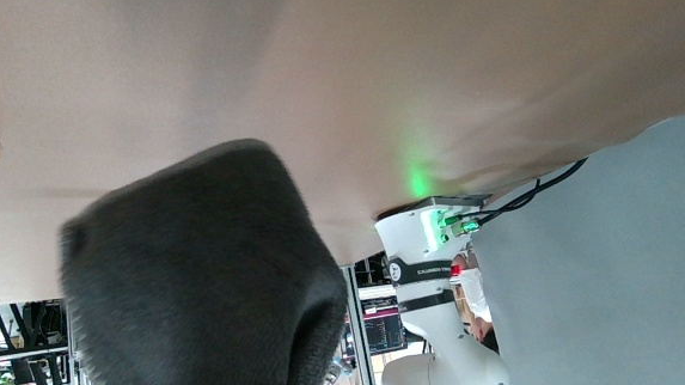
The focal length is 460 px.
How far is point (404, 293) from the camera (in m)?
0.898
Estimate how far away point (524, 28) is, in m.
0.393
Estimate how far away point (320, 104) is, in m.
0.463
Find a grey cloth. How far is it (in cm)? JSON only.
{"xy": [205, 286], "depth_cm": 17.4}
